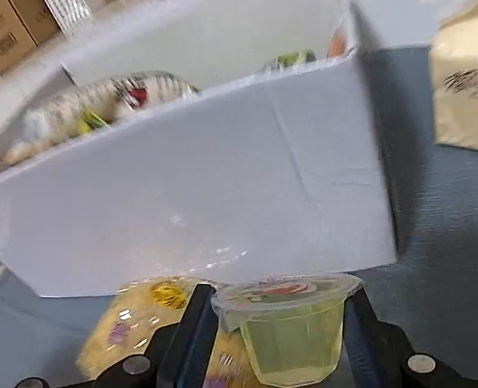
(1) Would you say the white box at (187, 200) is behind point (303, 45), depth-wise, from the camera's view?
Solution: No.
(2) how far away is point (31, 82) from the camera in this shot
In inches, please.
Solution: 20.0 inches.
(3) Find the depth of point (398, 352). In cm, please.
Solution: 7.7 centimeters.
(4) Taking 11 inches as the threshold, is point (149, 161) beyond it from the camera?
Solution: No.
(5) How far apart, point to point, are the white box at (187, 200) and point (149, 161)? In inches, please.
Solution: 1.0 inches.
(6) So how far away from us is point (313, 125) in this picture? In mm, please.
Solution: 122 millimeters.
